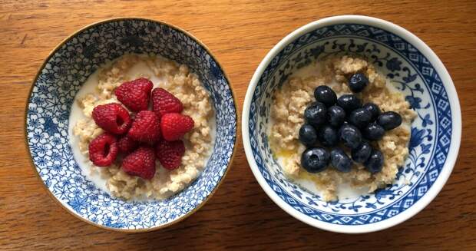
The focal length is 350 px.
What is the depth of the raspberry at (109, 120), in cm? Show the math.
Edge pixels: (91, 117), (130, 117)
True span ≈ 2.8 cm
Span in the image = 130 − 91 = 39 px
Depth = focal length × true span / span in the image = 350 × 2.8 / 39 = 25.1 cm
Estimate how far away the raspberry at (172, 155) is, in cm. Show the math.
Edge pixels: (170, 141), (170, 170)
True span ≈ 2.1 cm
Span in the image = 170 − 141 = 29 px
Depth = focal length × true span / span in the image = 350 × 2.1 / 29 = 25.3 cm
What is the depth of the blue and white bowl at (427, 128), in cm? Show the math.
Edge pixels: (241, 124), (462, 124)
True span ≈ 15.9 cm
Span in the image = 462 − 241 = 221 px
Depth = focal length × true span / span in the image = 350 × 15.9 / 221 = 25.2 cm
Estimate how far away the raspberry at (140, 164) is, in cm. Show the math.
Edge pixels: (121, 163), (155, 163)
True span ≈ 2.5 cm
Span in the image = 155 − 121 = 34 px
Depth = focal length × true span / span in the image = 350 × 2.5 / 34 = 25.7 cm
